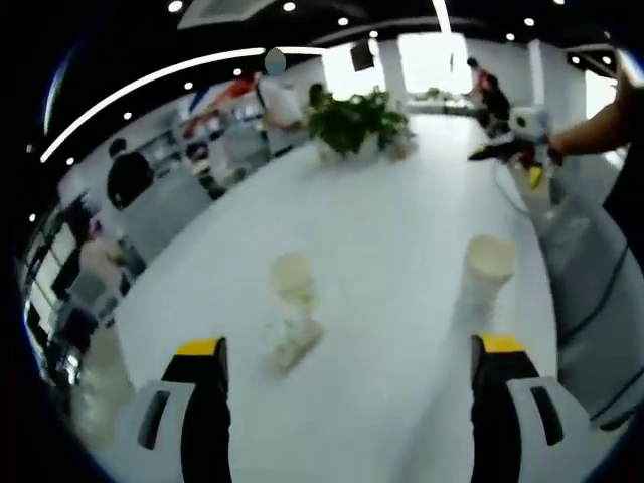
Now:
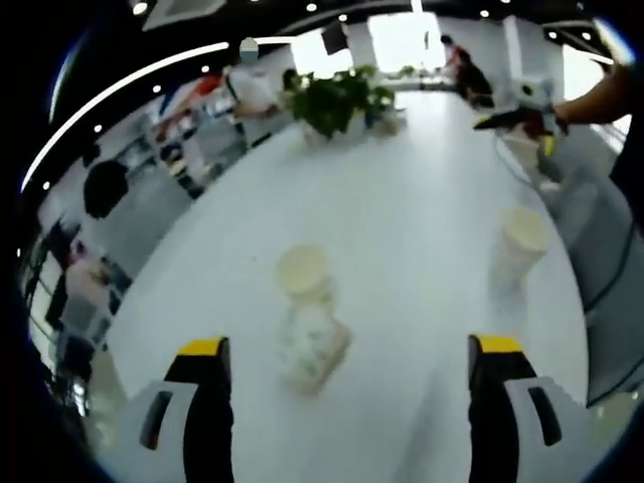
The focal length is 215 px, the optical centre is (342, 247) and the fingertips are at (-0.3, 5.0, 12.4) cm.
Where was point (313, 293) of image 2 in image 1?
[294, 292]
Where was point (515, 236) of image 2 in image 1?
[477, 263]
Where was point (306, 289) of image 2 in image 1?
[289, 288]
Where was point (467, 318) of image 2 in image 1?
[437, 333]
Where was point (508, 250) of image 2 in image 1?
[470, 275]
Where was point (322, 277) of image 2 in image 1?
[303, 280]
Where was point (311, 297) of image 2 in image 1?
[293, 296]
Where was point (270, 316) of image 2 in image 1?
[263, 312]
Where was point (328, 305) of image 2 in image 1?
[308, 305]
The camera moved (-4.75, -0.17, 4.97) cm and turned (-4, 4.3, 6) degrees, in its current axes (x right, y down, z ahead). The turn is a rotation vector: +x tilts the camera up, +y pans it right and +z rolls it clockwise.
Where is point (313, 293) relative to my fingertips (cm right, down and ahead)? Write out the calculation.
Same point in image 1: (294, 292)
Lens distortion: small
Without the rotation = (294, 292) rotated by (4, -4.3, -6) degrees = (282, 283)
Shift in x = 282 - 313 = -31 px
Pixels from centre = 282 - 342 = -60 px
Depth = (focal length * move right - pixels from centre * move ahead) / shift = (215 * (-4.75) - (-60) * 4.97) / (-31) = (-1021.25 - (-298.2)) / (-31) = -723.05 / (-31) = 23.3 cm
Right of the camera ≈ -3.3 cm
Down from the camera ≈ 5.1 cm
Offset = (right, down, depth) - fingertips = (-3.3, 5.1, 23.3) - (-0.3, 5.0, 12.4) = (-3.0, 0.1, 10.9) cm
Is that point where the fingertips would close? no
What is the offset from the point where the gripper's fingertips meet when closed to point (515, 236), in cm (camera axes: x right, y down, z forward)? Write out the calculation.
Same point in image 1: (477, 263)
Lens distortion: too large to triangulate
Depth ≈ 18.0 cm
Right of the camera ≈ 19.1 cm
Down from the camera ≈ -1.2 cm
Offset = (right, down, depth) - fingertips = (19.1, -1.2, 18.0) - (-0.3, 5.0, 12.4) = (19.4, -6.2, 5.6) cm
Is that point where the fingertips would close? no
